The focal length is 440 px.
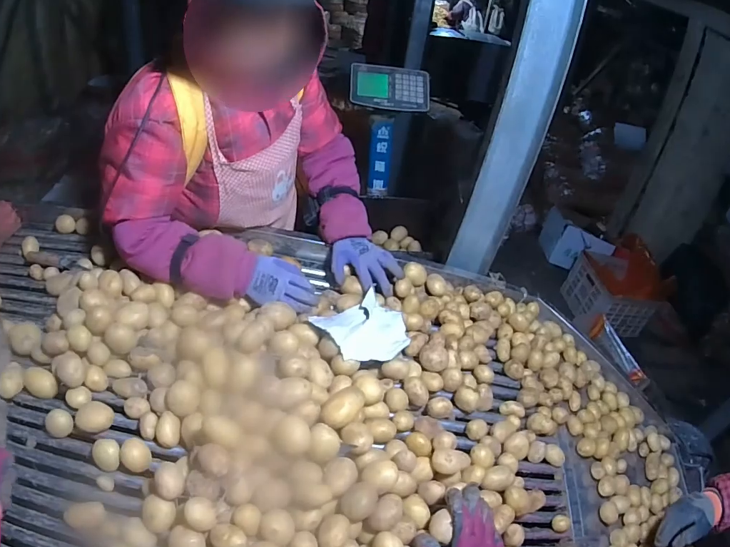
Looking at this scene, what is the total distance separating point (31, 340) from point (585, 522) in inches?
38.53

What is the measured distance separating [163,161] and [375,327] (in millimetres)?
431

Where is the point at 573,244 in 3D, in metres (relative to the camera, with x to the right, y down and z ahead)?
(1.145, -0.205, 2.222)

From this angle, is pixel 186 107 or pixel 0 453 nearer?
pixel 0 453

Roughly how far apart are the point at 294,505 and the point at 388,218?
0.948 metres

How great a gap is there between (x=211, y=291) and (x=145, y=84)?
358 millimetres

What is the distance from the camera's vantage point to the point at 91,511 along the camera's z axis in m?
0.406

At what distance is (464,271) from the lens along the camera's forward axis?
956mm

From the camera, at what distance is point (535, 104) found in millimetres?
737

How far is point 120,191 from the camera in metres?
0.610

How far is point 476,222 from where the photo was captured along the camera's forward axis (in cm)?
89.0

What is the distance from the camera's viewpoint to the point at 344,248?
0.832 meters

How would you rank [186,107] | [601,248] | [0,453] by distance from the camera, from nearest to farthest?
[0,453]
[186,107]
[601,248]

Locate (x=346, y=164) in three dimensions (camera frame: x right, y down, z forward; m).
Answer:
(-0.031, -0.226, 0.897)

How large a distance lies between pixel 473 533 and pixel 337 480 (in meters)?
0.189

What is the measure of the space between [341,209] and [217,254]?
0.283m

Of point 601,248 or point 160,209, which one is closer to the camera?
point 160,209

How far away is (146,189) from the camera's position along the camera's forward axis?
618 millimetres

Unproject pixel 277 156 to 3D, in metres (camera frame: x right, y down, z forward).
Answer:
(-0.141, -0.205, 0.734)

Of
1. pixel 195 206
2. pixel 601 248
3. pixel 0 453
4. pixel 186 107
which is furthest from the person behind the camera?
pixel 601 248

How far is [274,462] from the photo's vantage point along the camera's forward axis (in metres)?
0.507

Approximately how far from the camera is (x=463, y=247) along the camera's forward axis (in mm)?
930
